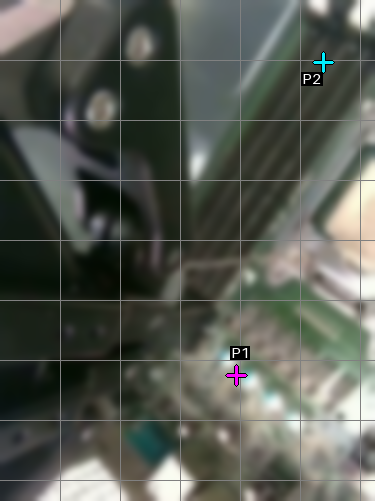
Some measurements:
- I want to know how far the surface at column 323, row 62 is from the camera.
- 0.204 meters from the camera.
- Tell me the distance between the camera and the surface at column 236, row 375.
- It's about 0.210 meters away.
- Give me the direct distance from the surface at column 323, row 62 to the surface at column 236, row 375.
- approx 0.147 meters
